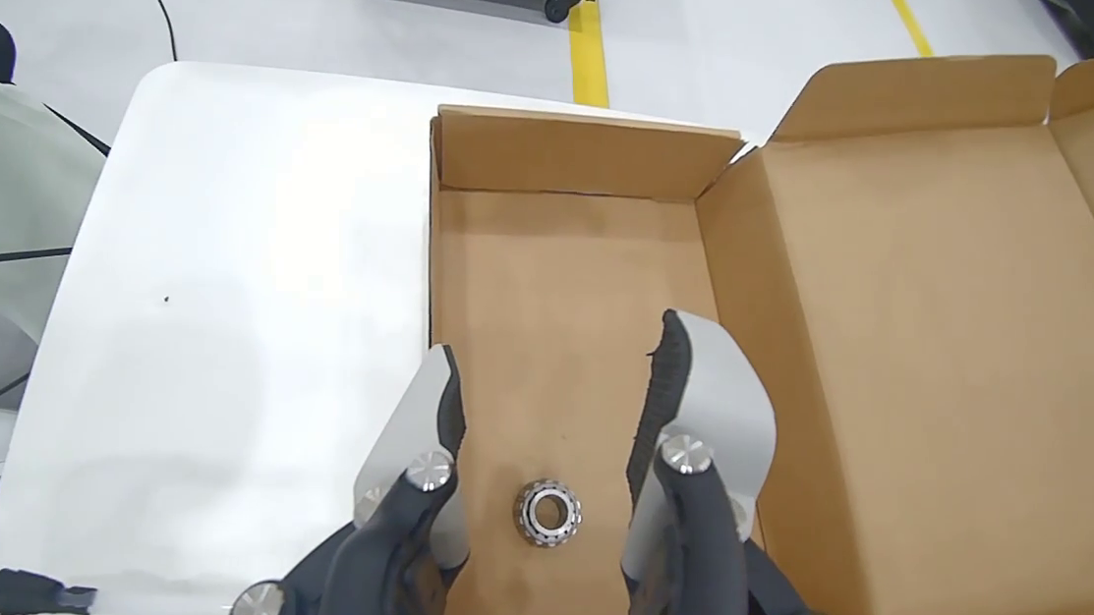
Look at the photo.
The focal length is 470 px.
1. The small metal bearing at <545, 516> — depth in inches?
Its depth is about 10.8 inches.
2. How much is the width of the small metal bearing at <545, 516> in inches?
Close to 1.5 inches.
